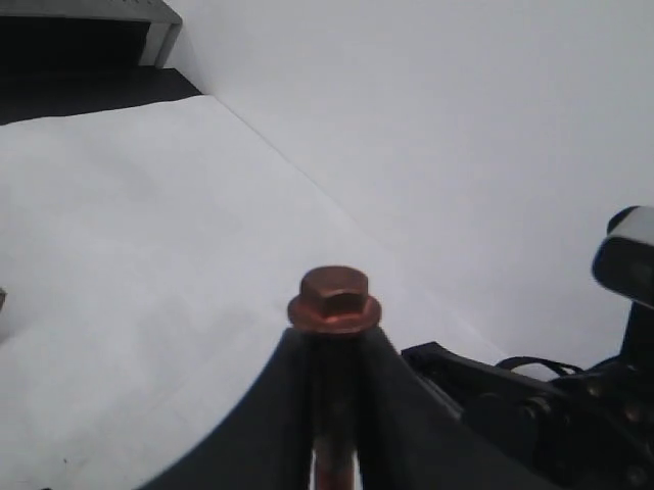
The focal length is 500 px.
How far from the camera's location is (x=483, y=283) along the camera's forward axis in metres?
0.620

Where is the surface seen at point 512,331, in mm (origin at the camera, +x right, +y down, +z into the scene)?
(226, 132, 621)

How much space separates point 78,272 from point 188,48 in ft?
1.417

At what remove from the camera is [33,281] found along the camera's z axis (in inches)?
15.38

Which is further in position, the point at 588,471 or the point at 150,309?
the point at 150,309

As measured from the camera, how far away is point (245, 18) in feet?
2.209

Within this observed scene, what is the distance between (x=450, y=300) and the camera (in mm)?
650

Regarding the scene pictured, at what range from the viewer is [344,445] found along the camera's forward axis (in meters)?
0.108

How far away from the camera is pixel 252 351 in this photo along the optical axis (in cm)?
45.7

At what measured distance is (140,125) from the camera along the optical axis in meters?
0.606

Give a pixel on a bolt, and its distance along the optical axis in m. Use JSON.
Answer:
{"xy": [334, 302], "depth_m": 0.102}

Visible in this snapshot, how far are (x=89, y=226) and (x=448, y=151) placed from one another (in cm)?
39.0

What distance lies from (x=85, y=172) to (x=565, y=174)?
0.493m

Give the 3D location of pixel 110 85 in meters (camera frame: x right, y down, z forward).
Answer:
(-0.271, -0.173, 0.636)

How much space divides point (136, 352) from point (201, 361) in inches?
2.09

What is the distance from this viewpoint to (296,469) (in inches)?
3.07

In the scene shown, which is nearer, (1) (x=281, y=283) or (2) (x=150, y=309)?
(2) (x=150, y=309)

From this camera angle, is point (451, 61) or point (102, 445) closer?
point (102, 445)
